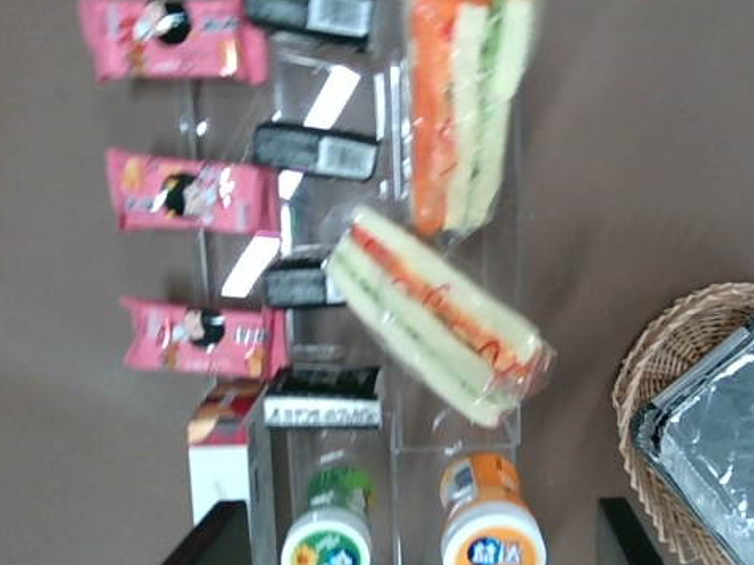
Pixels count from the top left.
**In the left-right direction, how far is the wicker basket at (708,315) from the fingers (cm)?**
Right: 20.4cm.

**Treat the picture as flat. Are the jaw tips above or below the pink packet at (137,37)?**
Below.

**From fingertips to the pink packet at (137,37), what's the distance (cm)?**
40.0cm.

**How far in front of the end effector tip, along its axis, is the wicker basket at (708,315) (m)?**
0.343m.

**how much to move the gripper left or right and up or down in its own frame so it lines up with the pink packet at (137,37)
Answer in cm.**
Left: 21.3cm; up: 19.3cm.

